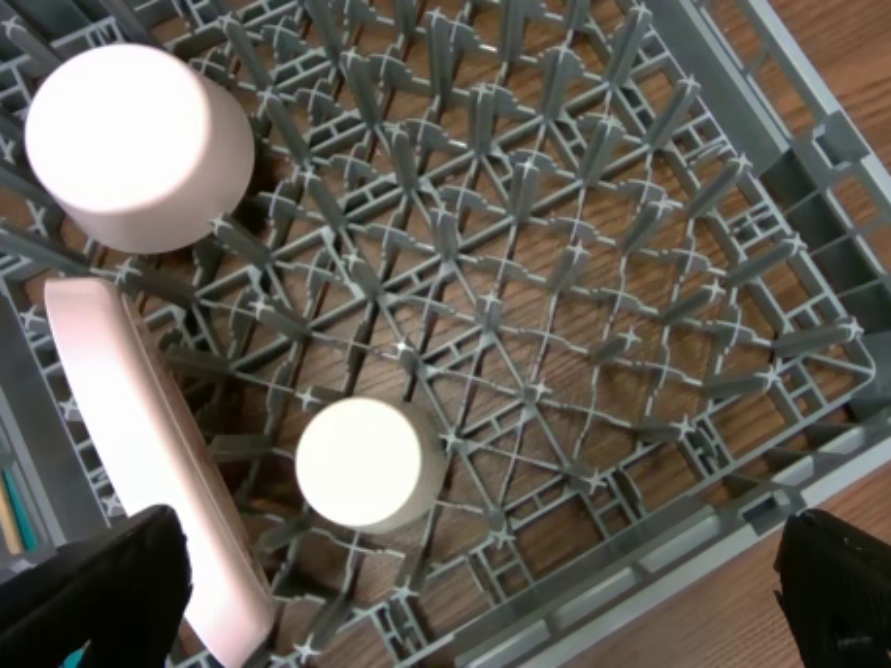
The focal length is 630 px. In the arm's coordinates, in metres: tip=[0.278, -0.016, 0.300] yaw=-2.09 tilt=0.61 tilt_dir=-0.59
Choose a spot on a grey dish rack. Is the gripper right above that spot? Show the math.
Grey dish rack: pixel (668, 402)
Going straight down, the gripper lands at: (462, 458)
Gap right in the image ≈ 0.129 m
Gap up in the image ≈ 0.034 m
Image right, in the arm's axes = (cos(yaw), sin(yaw)) = (cos(-2.09), sin(-2.09)) = (-0.496, -0.868)
Image up, in the arm's axes = (-sin(yaw), cos(yaw)) = (0.868, -0.496)
Move = gap right · image right + gap up · image up = 0.129 · (-0.496, -0.868) + 0.034 · (0.868, -0.496) = (-0.034, -0.129) m
Target = tip + move = (0.278, -0.016) + (-0.034, -0.129) = (0.244, -0.145) m
Length of the move = √((-0.034)² + (-0.129)²) = 0.133 m
Lined up (within 0.02 m)? 0.133 ≥ 0.02, so no
